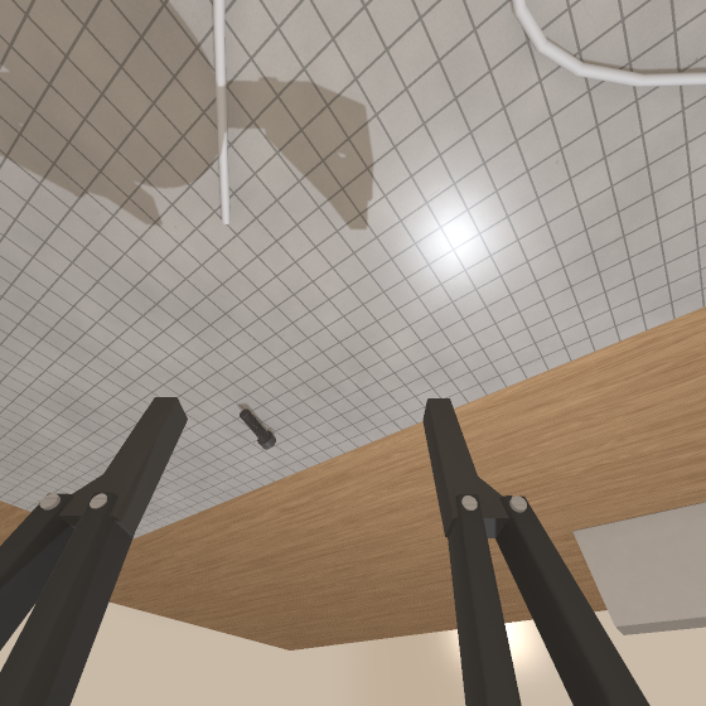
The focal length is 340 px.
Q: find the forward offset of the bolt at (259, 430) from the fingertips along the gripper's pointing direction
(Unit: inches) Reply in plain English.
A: Counting only the direction the gripper points, the bolt at (259, 430) is ahead of the jaw tips by 4.0 in.
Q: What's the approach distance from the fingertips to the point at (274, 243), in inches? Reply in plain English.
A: Depth-wise, along the approach, the point at (274, 243) lies in front of the fingers by 4.4 in.
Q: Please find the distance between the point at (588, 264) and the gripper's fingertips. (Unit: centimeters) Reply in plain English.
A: The gap between the jaw tips and the point at (588, 264) is about 20.2 cm.
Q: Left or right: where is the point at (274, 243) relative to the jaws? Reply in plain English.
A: The point at (274, 243) is positioned to the gripper's left.
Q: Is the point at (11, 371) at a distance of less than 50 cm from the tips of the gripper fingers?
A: Yes
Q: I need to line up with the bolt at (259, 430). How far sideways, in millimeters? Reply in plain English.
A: The lateral move that lines the hand up with the bolt at (259, 430) is 68 mm to the left.
